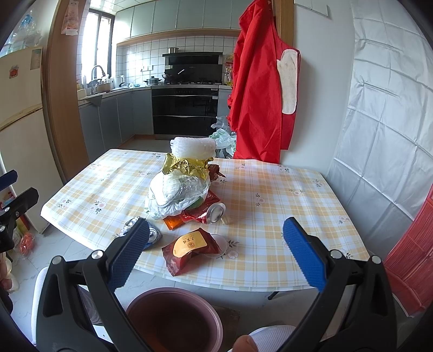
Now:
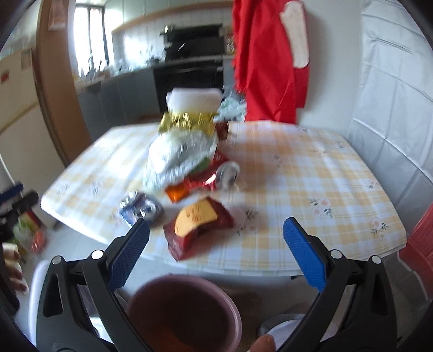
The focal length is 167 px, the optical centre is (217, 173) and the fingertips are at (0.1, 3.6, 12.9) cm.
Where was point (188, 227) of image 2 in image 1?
[184, 251]
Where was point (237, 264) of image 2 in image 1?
[220, 280]
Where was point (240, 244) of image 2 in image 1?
[223, 266]
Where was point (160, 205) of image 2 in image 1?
[159, 231]
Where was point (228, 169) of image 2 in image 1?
[217, 208]
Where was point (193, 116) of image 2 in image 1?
[191, 162]
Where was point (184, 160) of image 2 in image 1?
[182, 198]
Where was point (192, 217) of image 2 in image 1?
[187, 244]
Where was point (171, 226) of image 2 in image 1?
[169, 248]
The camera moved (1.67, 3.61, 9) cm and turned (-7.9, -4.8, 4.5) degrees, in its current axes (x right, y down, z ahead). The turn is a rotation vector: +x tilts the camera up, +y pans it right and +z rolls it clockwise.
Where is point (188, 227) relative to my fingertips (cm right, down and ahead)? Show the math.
In image 1: (184, 251)
Lens distortion: too large to triangulate
Depth by eye ≈ 25.8 cm
Right of the camera ≈ -4.7 cm
Down from the camera ≈ 8.7 cm
From the fingertips = (right, down, depth) − fingertips = (-4.7, 8.7, 25.8) − (0.1, 3.6, 12.9) = (-4.8, 5.1, 12.9) cm
Would the fingertips close on that exact spot? no
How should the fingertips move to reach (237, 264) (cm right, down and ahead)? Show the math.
In image 1: (220, 280)
Lens distortion: too large to triangulate
Depth by eye ≈ 25.4 cm
Right of the camera ≈ 3.5 cm
Down from the camera ≈ 15.5 cm
From the fingertips = (right, down, depth) − fingertips = (3.5, 15.5, 25.4) − (0.1, 3.6, 12.9) = (3.4, 11.9, 12.5) cm
Would the fingertips close on that exact spot? no
